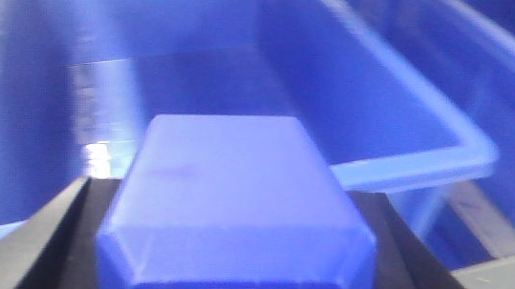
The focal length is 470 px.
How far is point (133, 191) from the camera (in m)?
0.087
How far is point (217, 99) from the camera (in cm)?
63.8
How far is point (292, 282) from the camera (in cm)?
6.6
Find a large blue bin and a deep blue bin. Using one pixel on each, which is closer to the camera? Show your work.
Large blue bin: at (111, 36), depth ≈ 68.6 cm
Deep blue bin: at (234, 239), depth ≈ 7.3 cm
Compare the depths: 7.3 < 68.6
Closer: deep blue bin
